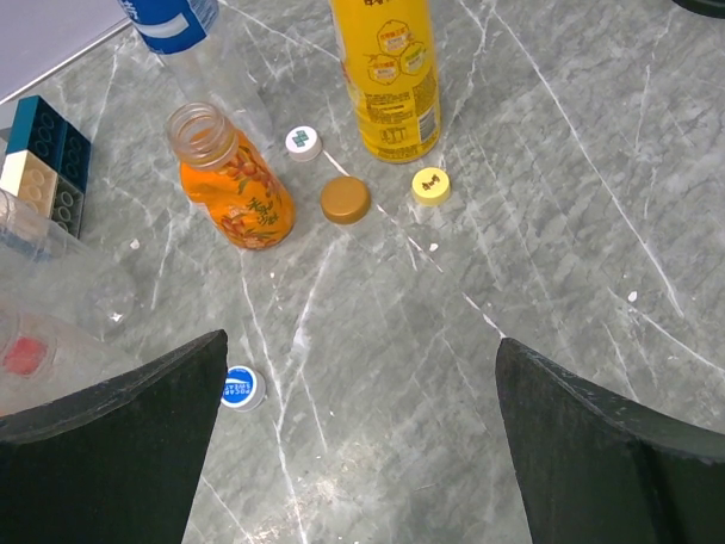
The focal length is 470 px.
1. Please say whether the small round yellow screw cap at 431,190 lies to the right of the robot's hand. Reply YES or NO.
YES
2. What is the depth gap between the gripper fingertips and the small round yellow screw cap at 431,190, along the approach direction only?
21.1 centimeters from the fingertips.
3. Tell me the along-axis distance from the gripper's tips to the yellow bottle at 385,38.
22.0 centimeters forward.
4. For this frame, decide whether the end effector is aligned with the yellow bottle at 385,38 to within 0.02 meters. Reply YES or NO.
YES
